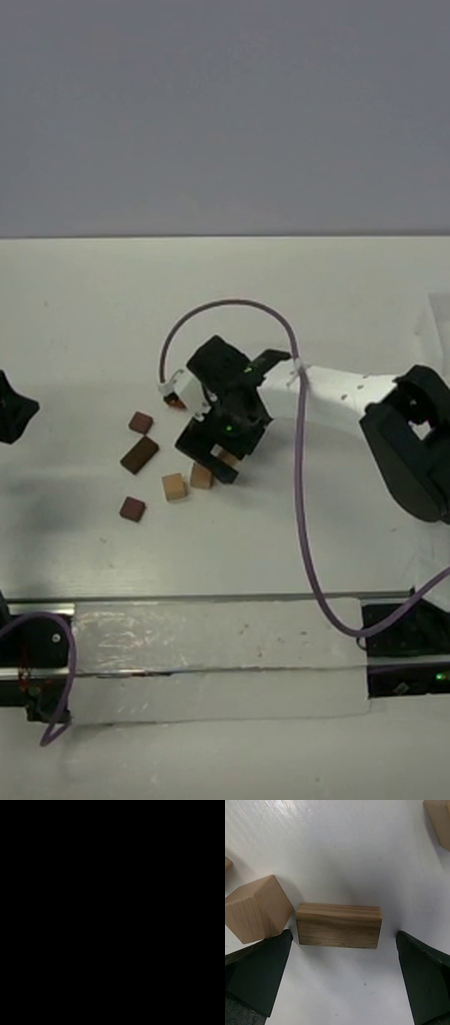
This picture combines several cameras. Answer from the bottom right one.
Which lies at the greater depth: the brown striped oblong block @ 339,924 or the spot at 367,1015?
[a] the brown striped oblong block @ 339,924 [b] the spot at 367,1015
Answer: [b] the spot at 367,1015
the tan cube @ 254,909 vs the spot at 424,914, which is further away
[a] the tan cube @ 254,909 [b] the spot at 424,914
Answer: [b] the spot at 424,914
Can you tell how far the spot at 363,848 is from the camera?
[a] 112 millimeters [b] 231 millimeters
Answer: [a] 112 millimeters
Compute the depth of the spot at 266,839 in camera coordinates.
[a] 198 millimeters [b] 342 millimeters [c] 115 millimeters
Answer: [c] 115 millimeters
